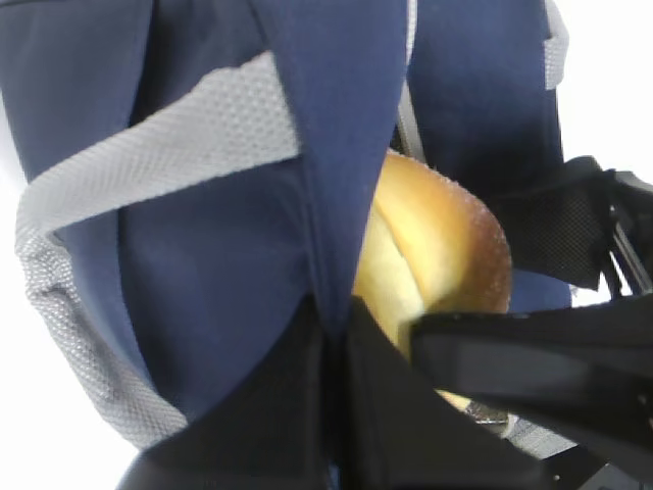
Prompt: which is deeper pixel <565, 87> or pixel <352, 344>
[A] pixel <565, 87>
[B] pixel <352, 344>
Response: A

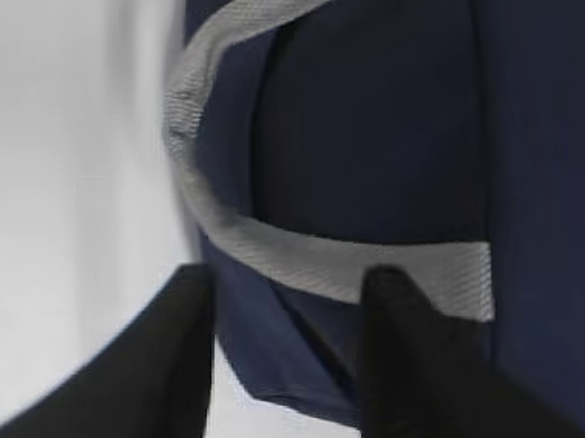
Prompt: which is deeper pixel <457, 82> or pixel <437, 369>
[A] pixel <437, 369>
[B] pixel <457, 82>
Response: B

